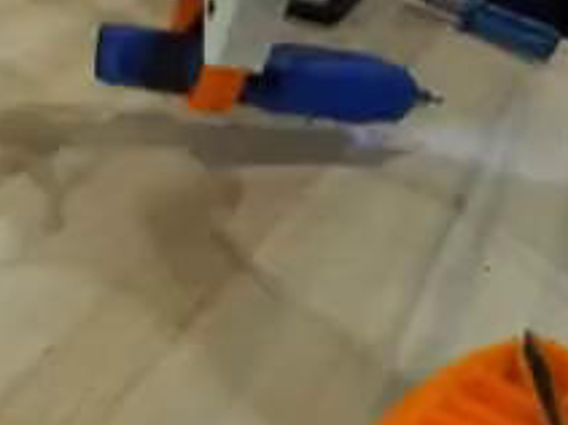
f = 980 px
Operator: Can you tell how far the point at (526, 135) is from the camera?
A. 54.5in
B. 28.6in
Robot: B. 28.6in
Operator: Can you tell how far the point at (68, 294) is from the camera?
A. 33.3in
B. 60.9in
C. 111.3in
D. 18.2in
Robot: D. 18.2in
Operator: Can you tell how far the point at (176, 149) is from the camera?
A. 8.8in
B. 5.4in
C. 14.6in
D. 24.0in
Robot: D. 24.0in
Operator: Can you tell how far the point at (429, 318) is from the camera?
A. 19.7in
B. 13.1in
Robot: A. 19.7in
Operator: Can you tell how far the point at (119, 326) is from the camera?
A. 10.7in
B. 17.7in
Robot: B. 17.7in
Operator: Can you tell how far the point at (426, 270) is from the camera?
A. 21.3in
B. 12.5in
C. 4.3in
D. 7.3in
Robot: A. 21.3in
